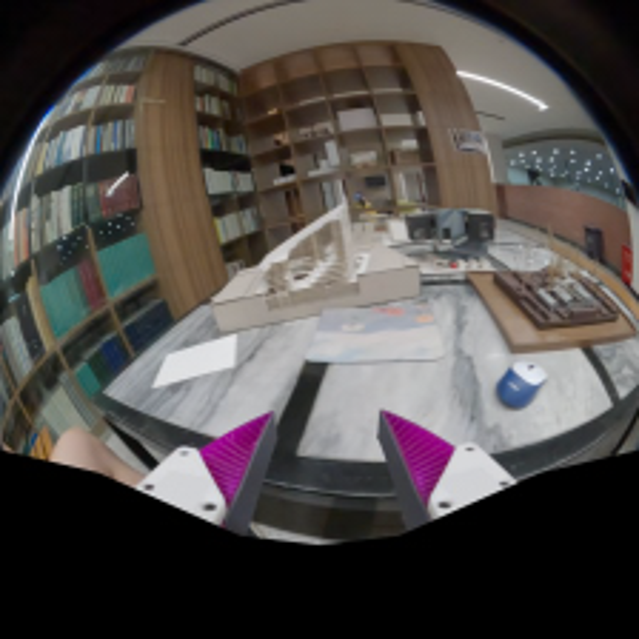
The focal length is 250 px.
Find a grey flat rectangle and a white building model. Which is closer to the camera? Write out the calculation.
Grey flat rectangle: pixel (372, 343), depth: about 47.2 cm
White building model: pixel (320, 272), depth: about 61.0 cm
Compare the depths: 47.2 < 61.0
Closer to the camera: grey flat rectangle
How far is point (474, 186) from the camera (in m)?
2.10
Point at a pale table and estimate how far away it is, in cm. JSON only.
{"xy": [329, 400], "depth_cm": 35.9}
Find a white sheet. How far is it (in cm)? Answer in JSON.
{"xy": [209, 360], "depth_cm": 51.5}
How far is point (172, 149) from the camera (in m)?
1.35
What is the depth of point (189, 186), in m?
1.61
